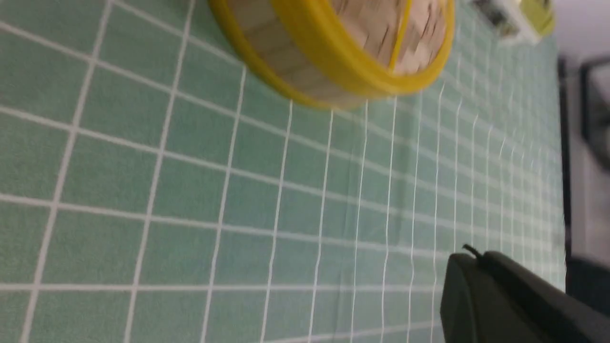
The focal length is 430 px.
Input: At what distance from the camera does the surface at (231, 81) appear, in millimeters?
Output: Roughly 292 millimeters from the viewpoint.
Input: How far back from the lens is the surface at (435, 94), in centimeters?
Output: Estimated at 51.2 centimeters.
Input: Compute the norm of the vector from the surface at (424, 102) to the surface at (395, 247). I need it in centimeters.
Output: Best guess: 17.5 centimeters.
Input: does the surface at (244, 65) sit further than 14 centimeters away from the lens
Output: yes
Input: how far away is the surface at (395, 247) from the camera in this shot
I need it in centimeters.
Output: Depth: 42.1 centimeters.
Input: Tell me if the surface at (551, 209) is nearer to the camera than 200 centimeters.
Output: yes
